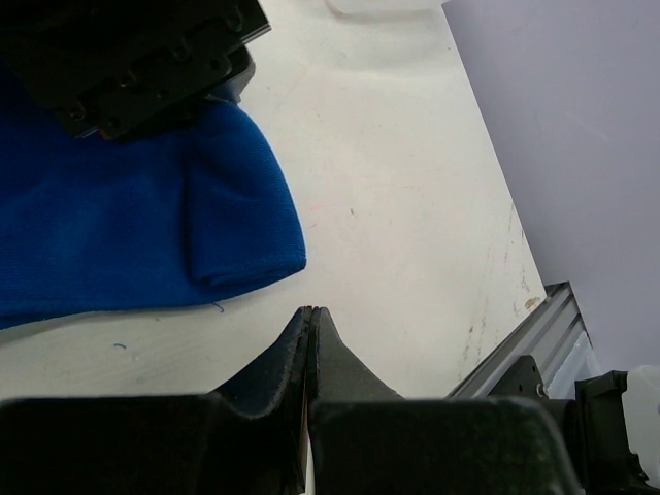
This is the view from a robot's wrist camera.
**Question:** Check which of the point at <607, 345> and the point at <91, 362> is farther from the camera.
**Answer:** point at <607, 345>

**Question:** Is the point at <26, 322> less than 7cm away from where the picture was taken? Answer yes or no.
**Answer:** No.

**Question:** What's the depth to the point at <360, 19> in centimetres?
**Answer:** 38.1

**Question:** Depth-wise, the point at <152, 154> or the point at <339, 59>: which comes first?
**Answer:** point at <152, 154>

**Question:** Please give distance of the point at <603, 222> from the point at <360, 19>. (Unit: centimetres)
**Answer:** 39.2

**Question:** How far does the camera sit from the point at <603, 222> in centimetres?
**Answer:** 51.1

